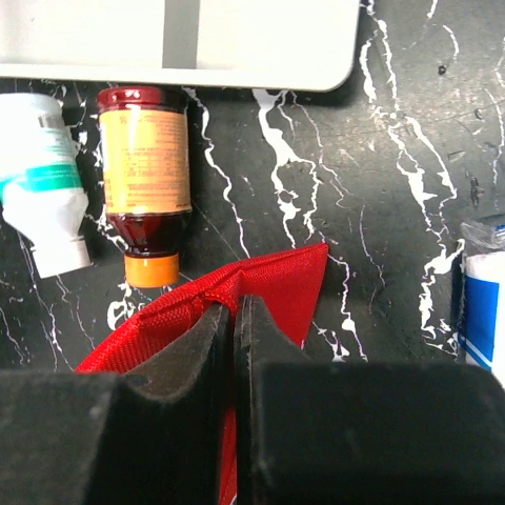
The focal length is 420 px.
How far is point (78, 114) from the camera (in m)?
0.251
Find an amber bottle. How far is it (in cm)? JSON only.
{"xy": [142, 118], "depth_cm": 19.3}
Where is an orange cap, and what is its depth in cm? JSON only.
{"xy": [146, 273], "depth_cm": 21.5}
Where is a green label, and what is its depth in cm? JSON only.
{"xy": [39, 179], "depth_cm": 22.2}
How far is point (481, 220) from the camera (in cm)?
19.3
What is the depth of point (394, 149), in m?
0.199
